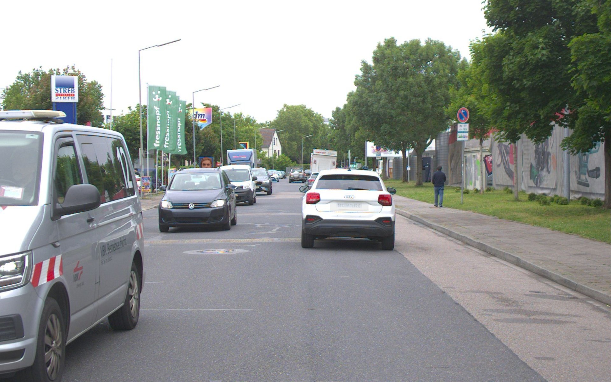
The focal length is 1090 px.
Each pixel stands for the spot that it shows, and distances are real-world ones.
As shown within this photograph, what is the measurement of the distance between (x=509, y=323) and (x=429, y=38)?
6552cm

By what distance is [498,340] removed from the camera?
10.1m

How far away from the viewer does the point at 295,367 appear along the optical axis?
8455 mm

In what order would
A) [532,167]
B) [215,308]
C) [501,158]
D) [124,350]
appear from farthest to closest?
1. [501,158]
2. [532,167]
3. [215,308]
4. [124,350]

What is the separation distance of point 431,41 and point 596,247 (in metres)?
56.2

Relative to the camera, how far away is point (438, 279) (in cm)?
1550

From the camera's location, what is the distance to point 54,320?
7227 mm

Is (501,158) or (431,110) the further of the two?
(431,110)

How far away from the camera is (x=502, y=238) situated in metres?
23.7

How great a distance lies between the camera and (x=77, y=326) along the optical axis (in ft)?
25.6

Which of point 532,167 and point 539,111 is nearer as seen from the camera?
point 539,111

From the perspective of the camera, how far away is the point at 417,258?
19.3m

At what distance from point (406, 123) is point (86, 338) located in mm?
66718

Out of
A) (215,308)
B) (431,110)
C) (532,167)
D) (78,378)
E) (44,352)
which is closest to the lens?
(44,352)

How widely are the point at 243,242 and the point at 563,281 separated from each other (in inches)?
338

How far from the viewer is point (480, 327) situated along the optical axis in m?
10.9

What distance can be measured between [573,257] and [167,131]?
51.6m

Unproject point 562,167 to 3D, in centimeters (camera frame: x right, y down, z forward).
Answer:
(1143, -87, 4809)

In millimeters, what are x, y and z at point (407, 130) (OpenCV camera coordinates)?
(7116, -3839, 74582)

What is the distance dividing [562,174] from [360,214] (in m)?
30.4

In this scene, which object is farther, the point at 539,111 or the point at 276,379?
the point at 539,111

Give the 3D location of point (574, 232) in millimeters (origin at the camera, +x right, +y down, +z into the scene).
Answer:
(6020, 992, 24243)

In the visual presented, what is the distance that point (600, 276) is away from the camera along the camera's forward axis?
621 inches
